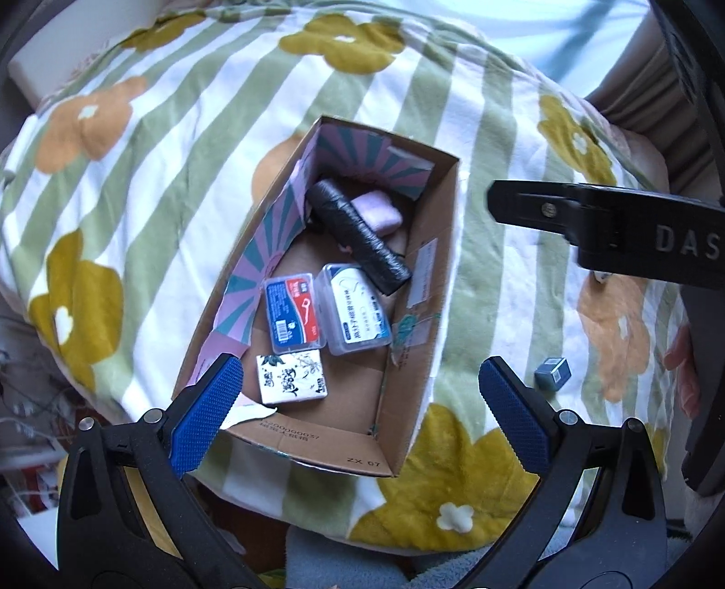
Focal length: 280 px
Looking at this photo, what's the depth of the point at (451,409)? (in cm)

32.1 cm.

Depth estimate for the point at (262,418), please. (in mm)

234 mm.

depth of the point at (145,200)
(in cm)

29.7 cm.

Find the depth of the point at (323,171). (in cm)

36.7 cm.

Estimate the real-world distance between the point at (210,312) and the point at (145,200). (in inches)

10.1 in.

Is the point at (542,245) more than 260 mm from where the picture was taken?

Yes.

